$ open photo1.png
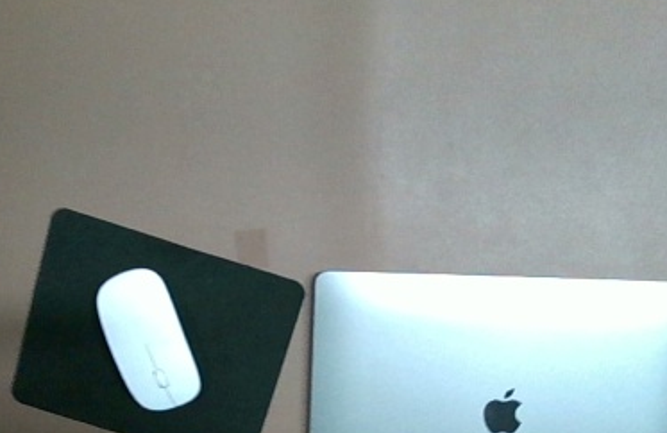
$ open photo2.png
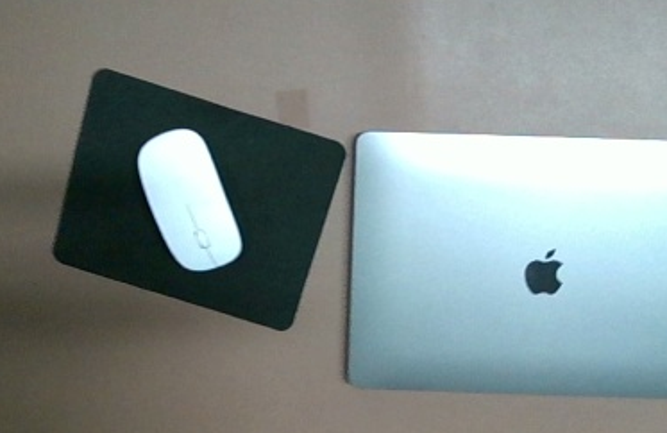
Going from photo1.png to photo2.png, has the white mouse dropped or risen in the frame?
risen
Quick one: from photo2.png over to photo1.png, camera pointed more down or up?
up
